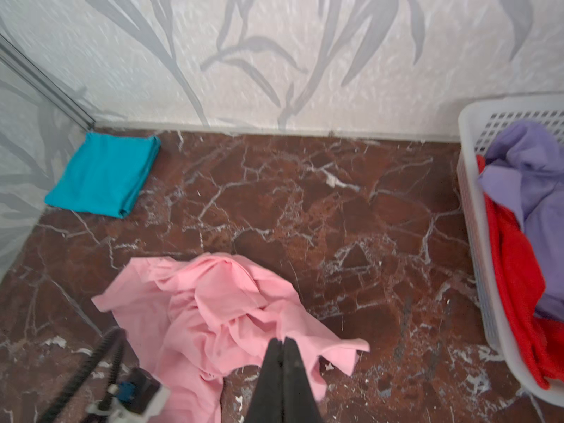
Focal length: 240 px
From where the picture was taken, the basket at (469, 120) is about 35 cm away.
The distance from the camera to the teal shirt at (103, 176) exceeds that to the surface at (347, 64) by 14 cm.
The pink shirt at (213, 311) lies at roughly 34 cm from the camera.
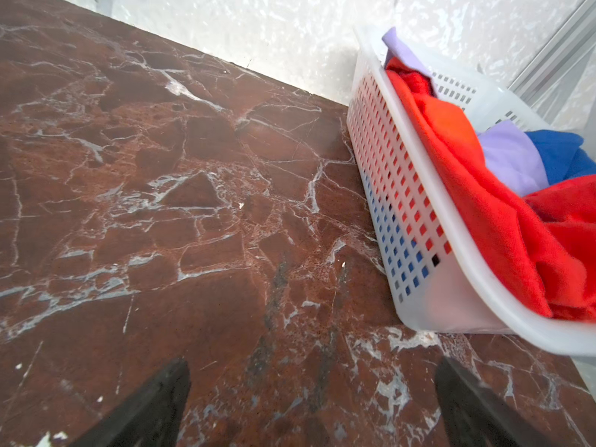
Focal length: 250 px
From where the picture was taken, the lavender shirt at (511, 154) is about 27 cm away.
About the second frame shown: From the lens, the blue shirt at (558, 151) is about 27 cm away.
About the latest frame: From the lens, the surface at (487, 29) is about 35 cm away.
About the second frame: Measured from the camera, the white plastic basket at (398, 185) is 19 cm away.
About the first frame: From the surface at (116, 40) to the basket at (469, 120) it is 64 cm.
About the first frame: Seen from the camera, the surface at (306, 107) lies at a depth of 50 cm.
